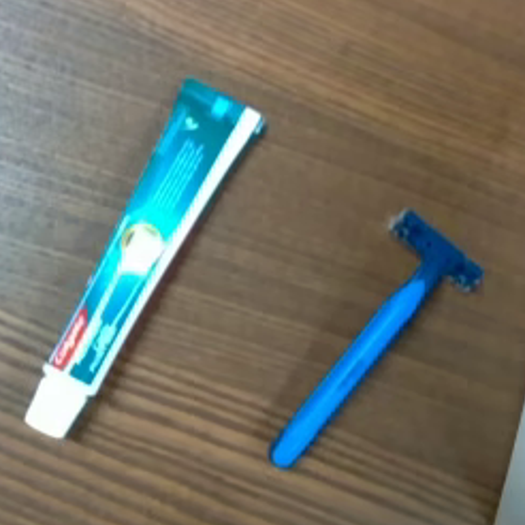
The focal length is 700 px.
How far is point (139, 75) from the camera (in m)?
0.267
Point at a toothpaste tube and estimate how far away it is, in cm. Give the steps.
Pixel: (212, 126)
Endpoints: (58, 435), (226, 97)
Span in pixels = sqrt((226 - 58)^2 + (435 - 97)^2) = 377 px
True span: about 14.1 cm
Distance from the camera = focal length * true span / span in pixels = 700 * 14.1 / 377 = 26.2 cm
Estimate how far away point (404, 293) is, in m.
0.267
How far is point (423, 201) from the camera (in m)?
0.283
